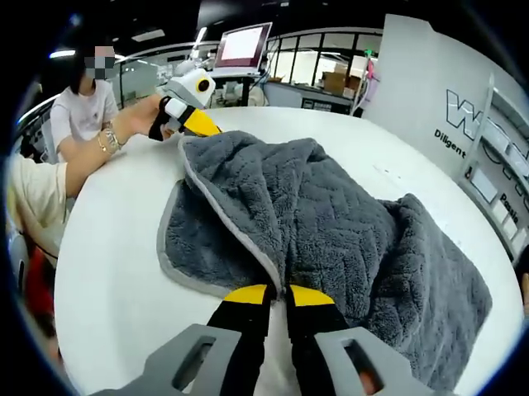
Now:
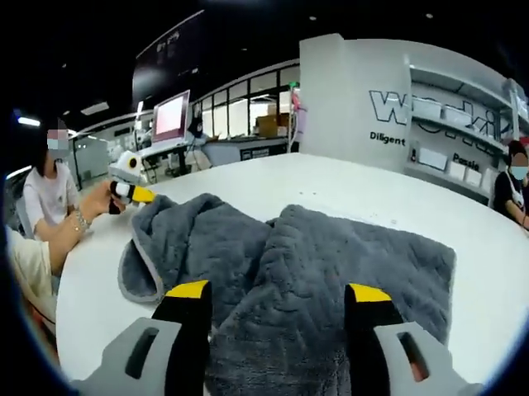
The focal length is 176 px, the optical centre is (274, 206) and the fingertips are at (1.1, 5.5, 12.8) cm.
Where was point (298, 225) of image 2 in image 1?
[425, 227]
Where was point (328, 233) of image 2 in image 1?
[435, 243]
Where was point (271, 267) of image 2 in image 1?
[411, 279]
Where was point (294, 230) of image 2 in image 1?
[424, 233]
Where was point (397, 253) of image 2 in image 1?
[462, 283]
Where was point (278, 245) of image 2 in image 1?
[417, 251]
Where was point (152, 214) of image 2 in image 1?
[228, 148]
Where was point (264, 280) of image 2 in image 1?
[399, 294]
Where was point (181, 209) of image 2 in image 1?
[281, 154]
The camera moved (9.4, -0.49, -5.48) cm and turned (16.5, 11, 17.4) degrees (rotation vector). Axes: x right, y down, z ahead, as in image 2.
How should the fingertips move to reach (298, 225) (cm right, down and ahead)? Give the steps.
Same point in image 1: (425, 227)
Lens distortion: too large to triangulate
Depth by eye ~ 19.1 cm
Right of the camera = (x - centre x) * depth / focal length = (298 - 274) * 19.1 / 176 = 2.6 cm
Down from the camera = (y - centre y) * depth / focal length = (225 - 206) * 19.1 / 176 = 2.1 cm
From the fingertips = (right, down, depth) - fingertips = (2.6, 2.1, 19.1) - (1.1, 5.5, 12.8) = (1.5, -3.4, 6.3) cm
Between the fingers? no
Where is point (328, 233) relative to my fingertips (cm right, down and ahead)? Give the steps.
Same point in image 1: (435, 243)
Lens distortion: too large to triangulate
Depth by eye ~ 20.3 cm
Right of the camera ~ 6.5 cm
Down from the camera ~ 3.4 cm
From the fingertips = (right, down, depth) - fingertips = (6.5, 3.4, 20.3) - (1.1, 5.5, 12.8) = (5.4, -2.1, 7.5) cm
Between the fingers? no
